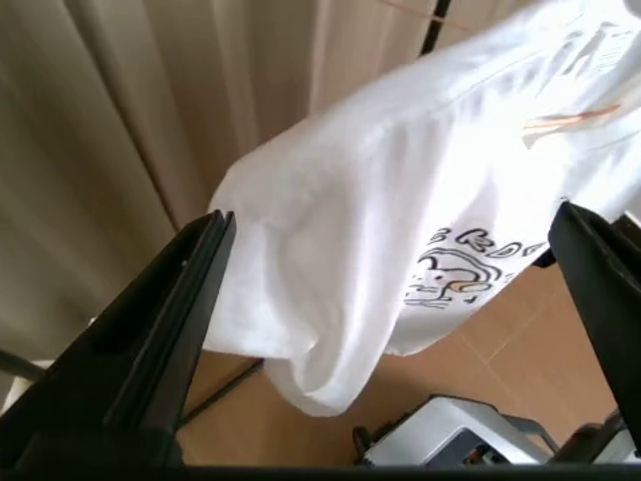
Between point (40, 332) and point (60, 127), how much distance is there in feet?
2.07

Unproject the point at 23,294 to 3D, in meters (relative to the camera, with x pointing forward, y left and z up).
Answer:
(0.975, 0.626, -0.115)

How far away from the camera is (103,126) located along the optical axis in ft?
2.50

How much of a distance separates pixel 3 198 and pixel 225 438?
0.81m

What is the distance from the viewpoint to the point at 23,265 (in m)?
0.91

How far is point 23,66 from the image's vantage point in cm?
61.8

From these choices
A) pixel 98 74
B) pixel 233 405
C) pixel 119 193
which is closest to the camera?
pixel 98 74

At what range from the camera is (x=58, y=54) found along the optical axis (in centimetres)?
63.0

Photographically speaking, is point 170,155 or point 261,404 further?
point 261,404

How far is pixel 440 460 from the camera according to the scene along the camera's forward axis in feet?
3.27

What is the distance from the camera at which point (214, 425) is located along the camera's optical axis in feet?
4.03

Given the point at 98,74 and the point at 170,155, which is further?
the point at 170,155

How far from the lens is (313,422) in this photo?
1219mm

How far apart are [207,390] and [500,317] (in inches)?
37.90

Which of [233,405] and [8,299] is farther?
[233,405]

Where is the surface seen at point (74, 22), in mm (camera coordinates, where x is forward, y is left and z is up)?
(611, 328, 294)

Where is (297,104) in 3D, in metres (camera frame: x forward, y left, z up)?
(1.007, 0.051, 0.312)

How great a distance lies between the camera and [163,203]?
1.02m

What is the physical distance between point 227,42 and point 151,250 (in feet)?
1.89

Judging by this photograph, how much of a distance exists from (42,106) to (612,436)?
2.857 feet

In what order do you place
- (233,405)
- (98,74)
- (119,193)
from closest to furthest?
(98,74) < (119,193) < (233,405)

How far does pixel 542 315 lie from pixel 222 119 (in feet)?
4.01

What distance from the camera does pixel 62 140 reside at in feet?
2.44
